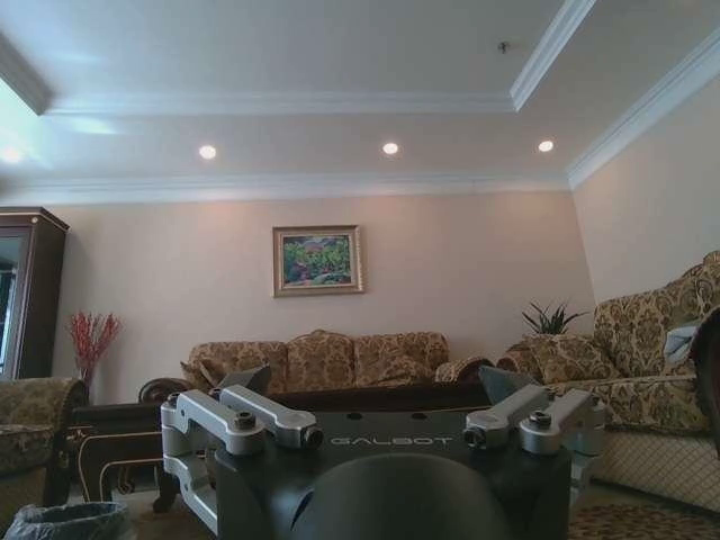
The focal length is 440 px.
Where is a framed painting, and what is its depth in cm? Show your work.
Position in the image: (317, 259)
Edges: (274, 261), (362, 259)
Size in the image = sqrt((362 - 274)^2 + (261 - 259)^2) = 88 px
Real size ≈ 74.1 cm
Distance = focal length * real size / size in the image = 440 * 74.1 / 88 = 370.5 cm
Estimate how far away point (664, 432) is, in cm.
146.0
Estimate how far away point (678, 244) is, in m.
2.985
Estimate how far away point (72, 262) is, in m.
3.556
